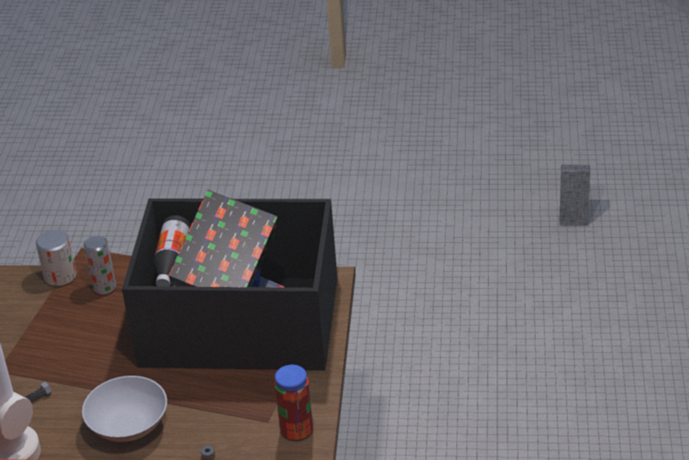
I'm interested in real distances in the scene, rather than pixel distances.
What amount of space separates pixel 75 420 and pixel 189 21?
288.3 centimetres

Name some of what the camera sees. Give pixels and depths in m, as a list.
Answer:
- can [56, 257]: 3.418 m
- jar [293, 402]: 2.990 m

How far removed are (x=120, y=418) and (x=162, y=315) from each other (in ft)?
0.737

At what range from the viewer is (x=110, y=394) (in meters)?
3.152

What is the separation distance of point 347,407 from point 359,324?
0.333 m

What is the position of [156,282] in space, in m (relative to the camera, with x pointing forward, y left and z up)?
(3.376, 0.414, -0.114)

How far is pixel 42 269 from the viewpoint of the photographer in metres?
3.457

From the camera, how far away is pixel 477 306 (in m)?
4.445

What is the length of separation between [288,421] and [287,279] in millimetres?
490

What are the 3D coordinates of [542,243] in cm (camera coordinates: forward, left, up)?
(464.9, -60.0, -4.0)

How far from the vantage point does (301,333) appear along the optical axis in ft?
10.334

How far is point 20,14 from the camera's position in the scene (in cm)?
589.7

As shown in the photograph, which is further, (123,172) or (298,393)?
(123,172)

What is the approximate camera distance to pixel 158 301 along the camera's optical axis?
312.6 cm

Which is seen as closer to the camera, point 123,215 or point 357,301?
point 357,301

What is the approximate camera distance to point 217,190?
495.0 centimetres

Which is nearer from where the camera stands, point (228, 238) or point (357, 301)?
point (228, 238)

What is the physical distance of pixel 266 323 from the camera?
10.298ft
